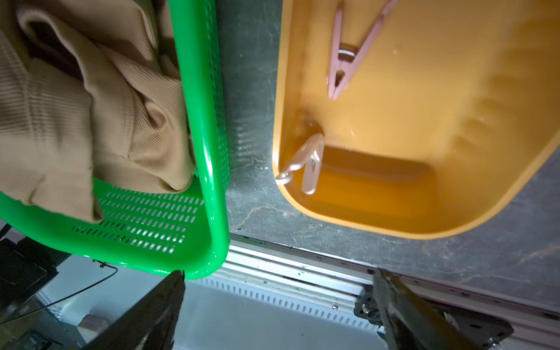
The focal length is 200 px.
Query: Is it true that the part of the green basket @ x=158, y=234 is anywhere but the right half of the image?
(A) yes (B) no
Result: A
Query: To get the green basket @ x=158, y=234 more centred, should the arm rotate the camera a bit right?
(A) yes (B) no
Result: B
